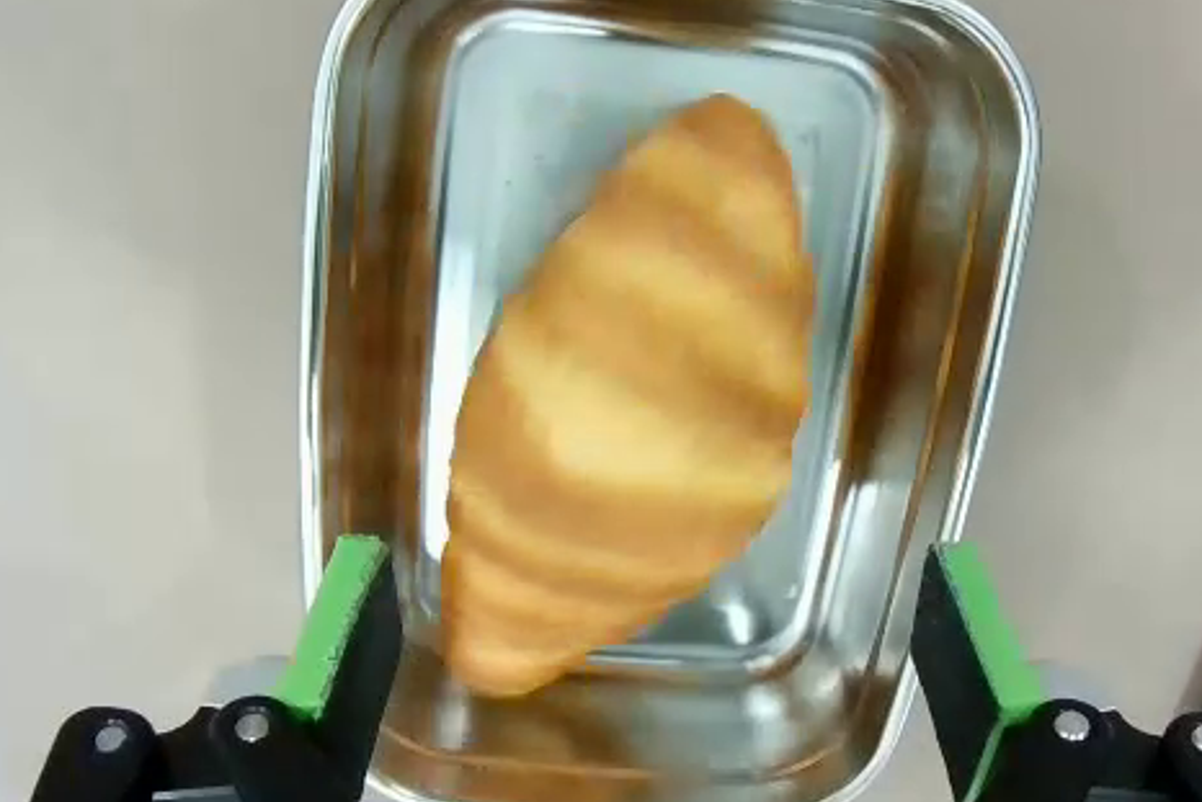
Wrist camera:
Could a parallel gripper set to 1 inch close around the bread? no
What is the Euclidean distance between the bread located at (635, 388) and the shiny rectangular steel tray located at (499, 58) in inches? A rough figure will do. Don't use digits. three inches
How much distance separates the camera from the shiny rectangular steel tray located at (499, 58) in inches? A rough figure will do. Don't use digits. eight inches
